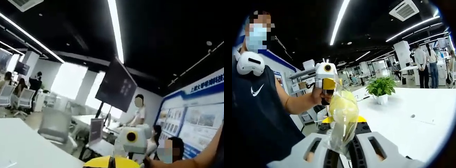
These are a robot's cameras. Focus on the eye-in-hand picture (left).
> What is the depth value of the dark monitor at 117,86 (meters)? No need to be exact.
The camera is 0.93m from the dark monitor at 117,86.
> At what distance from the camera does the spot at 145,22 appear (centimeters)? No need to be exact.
I'd estimate 180cm.
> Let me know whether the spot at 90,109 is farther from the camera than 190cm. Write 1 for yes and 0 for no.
1
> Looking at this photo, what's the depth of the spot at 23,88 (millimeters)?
That's 2294mm.
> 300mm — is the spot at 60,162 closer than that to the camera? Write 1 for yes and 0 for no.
0
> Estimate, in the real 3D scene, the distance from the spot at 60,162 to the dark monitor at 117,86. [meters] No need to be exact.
Somewhere around 0.75m.
